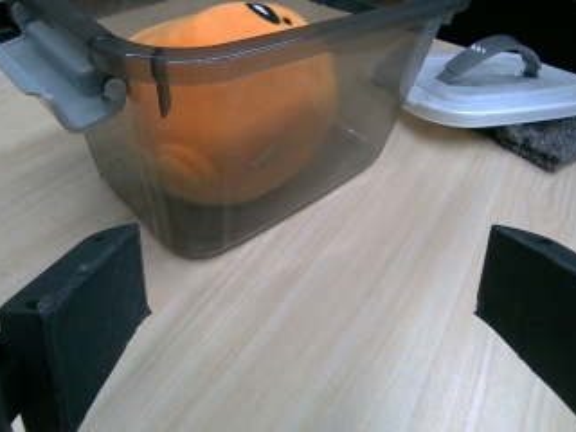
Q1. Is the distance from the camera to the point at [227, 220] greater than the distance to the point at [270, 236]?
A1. No.

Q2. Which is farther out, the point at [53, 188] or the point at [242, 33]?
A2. The point at [53, 188].

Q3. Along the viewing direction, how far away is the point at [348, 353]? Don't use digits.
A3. Twenty centimetres.

